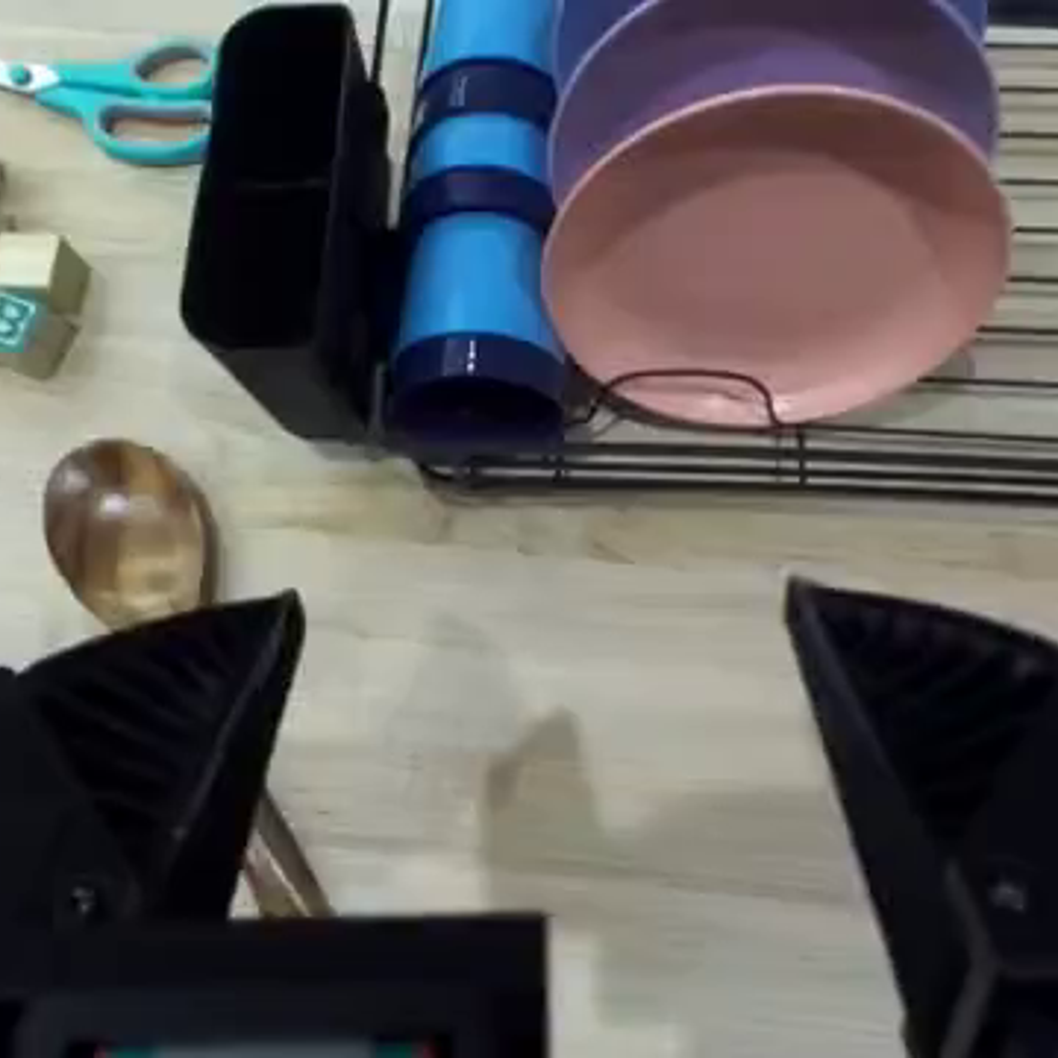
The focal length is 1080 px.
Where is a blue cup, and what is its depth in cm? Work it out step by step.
Location: (474, 368)
Endpoints: (477, 213), (477, 442)
Span in the image = 442 - 213 = 229 px
Real span ≈ 9.7 cm
Depth = focal length · real span / span in the image = 1080 · 9.7 / 229 = 45.7 cm
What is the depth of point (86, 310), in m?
0.55
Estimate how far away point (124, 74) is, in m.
0.58
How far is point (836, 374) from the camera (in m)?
0.48
